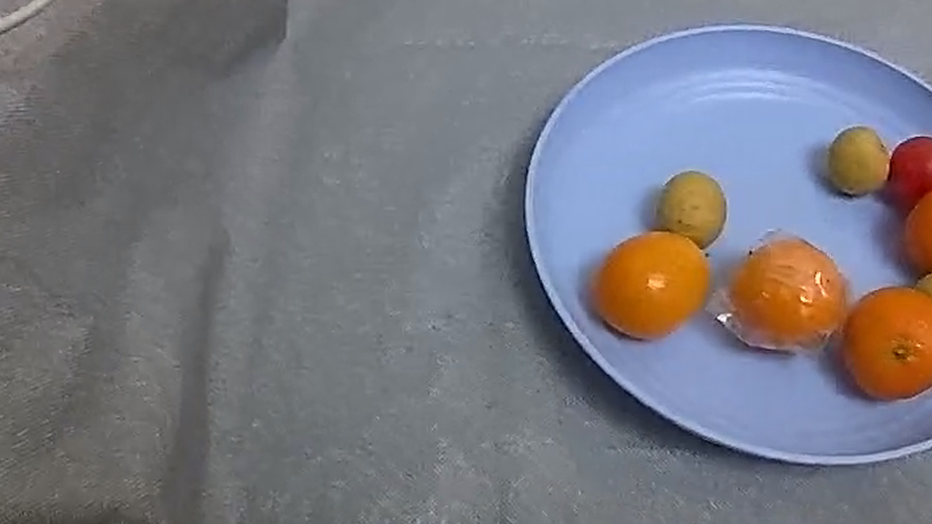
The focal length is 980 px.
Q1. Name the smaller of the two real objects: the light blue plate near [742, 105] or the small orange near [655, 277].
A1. small orange

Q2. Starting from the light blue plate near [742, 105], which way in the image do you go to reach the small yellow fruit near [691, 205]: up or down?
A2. down

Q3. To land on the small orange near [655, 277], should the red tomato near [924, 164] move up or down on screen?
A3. down

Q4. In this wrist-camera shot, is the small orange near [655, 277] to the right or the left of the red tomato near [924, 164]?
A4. left

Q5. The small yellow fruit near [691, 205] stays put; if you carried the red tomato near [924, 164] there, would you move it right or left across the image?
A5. left

